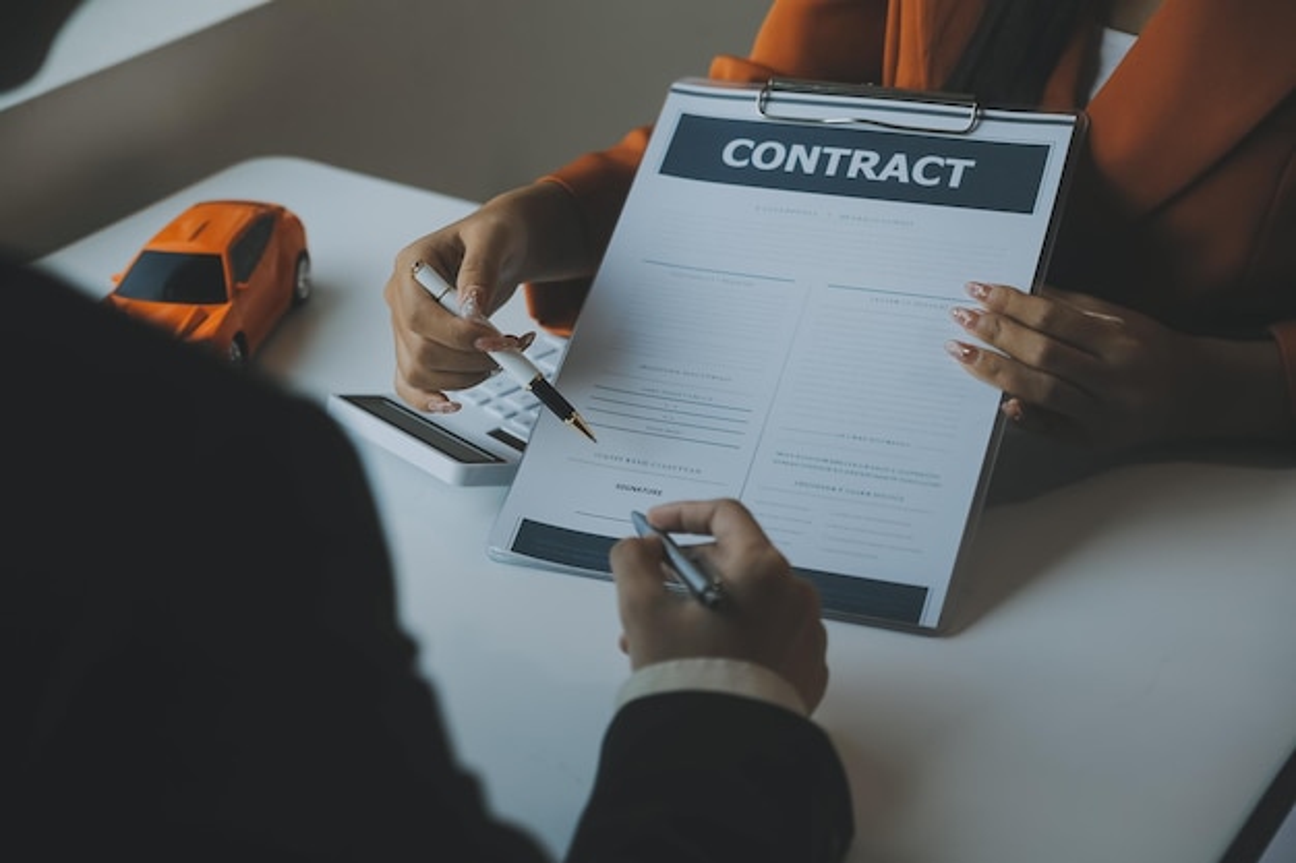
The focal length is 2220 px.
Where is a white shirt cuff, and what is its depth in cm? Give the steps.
Location: (713, 681)
Opposite edges: (630, 675), (796, 690)
Apparent size = √((796 - 630)² + (690 - 675)²) = 167 px
Real size ≈ 7.1 cm
Distance = focal length × real size / apparent size = 2220 × 7.1 / 167 = 94.4 cm
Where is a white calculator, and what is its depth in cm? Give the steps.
Location: (462, 431)
Opposite edges: (352, 435), (539, 408)
Apparent size = √((539 - 352)² + (435 - 408)²) = 189 px
Real size ≈ 10.3 cm
Distance = focal length × real size / apparent size = 2220 × 10.3 / 189 = 121.0 cm
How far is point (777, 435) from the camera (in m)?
1.137
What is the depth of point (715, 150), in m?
1.257
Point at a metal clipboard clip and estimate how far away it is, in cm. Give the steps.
Location: (860, 112)
Opposite edges: (756, 98), (980, 116)
Apparent size = √((980 - 756)² + (116 - 98)²) = 225 px
Real size ≈ 12.4 cm
Distance = focal length × real size / apparent size = 2220 × 12.4 / 225 = 122.3 cm
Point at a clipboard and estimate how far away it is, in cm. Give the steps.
Location: (800, 336)
Opposite edges: (605, 576), (969, 100)
Apparent size = √((969 - 605)² + (576 - 100)²) = 599 px
Real size ≈ 31.6 cm
Distance = focal length × real size / apparent size = 2220 × 31.6 / 599 = 117.1 cm
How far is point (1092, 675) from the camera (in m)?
1.063
